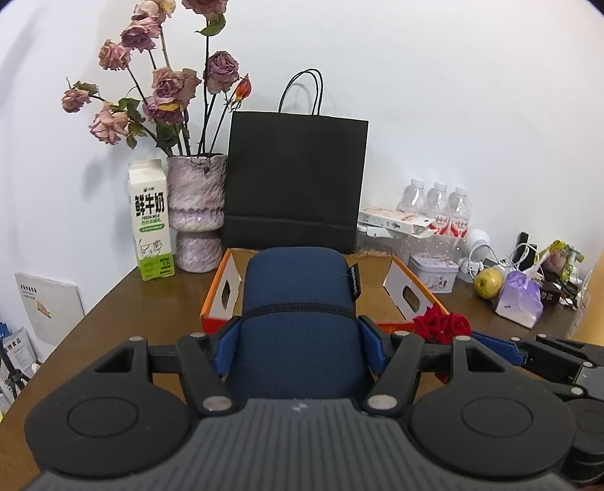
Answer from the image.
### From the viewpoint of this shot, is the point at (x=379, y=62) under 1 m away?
Yep

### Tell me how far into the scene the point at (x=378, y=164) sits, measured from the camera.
0.611 m

